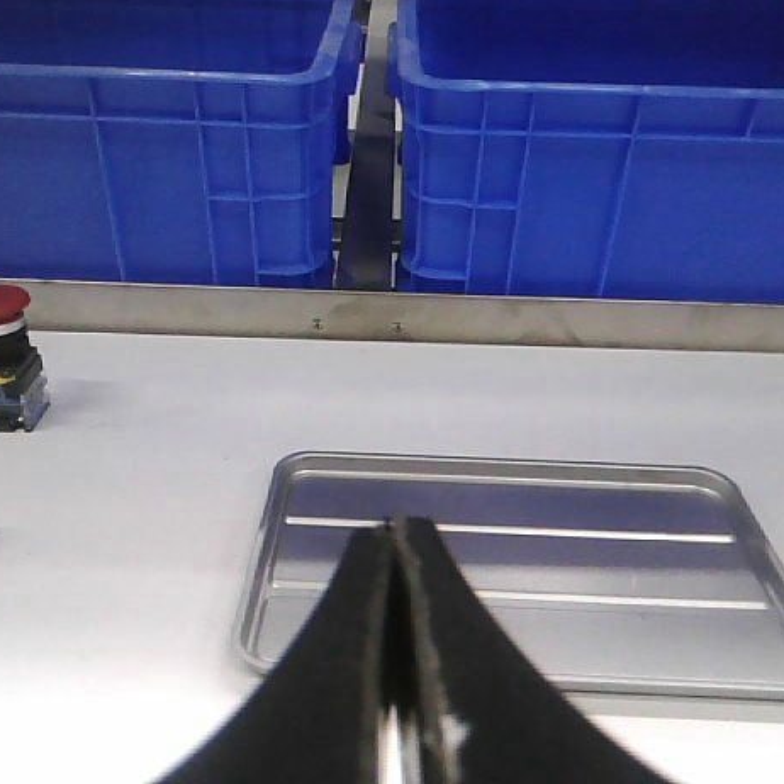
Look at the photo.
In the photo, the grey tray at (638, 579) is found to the right of the gripper.
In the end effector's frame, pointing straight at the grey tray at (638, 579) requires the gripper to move down.
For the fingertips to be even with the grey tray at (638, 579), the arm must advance 220 millimetres.
